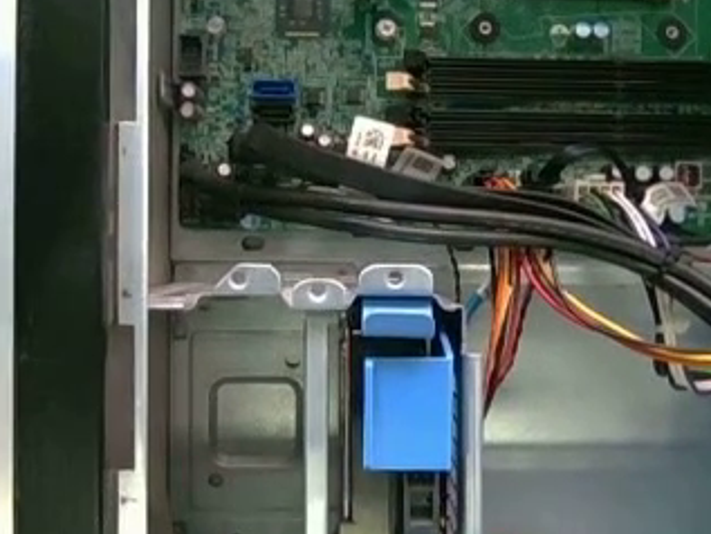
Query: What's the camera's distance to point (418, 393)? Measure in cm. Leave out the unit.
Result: 20.6
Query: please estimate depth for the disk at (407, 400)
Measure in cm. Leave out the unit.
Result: 20.6
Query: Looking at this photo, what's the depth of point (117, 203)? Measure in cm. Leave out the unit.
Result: 19.3
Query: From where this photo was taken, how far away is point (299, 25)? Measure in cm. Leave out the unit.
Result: 34.2
